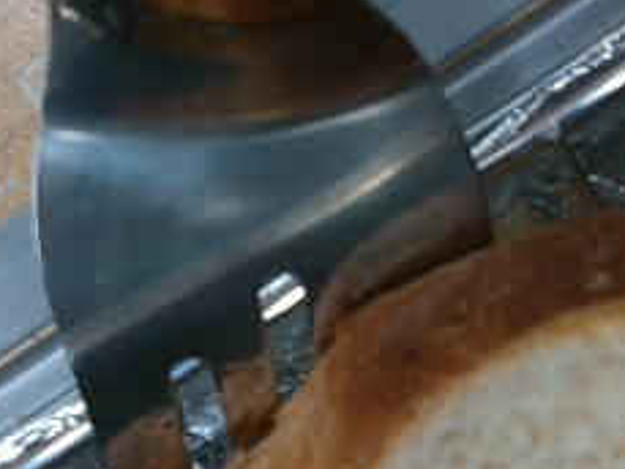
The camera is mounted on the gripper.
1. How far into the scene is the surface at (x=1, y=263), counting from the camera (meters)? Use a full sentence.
The estimated depth of the surface at (x=1, y=263) from the camera is 0.18 meters.
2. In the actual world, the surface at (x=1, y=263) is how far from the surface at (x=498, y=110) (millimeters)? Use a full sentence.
The distance from the surface at (x=1, y=263) to the surface at (x=498, y=110) is 105 millimeters.
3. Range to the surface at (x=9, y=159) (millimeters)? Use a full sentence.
The camera sees the surface at (x=9, y=159) at a depth of 240 millimeters.
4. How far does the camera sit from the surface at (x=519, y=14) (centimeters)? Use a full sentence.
The estimated depth of the surface at (x=519, y=14) from the camera is 16 centimeters.
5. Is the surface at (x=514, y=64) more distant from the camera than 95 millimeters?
yes
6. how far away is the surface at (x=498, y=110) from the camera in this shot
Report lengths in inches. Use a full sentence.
Along the camera's viewing axis, the surface at (x=498, y=110) is 6 inches out.
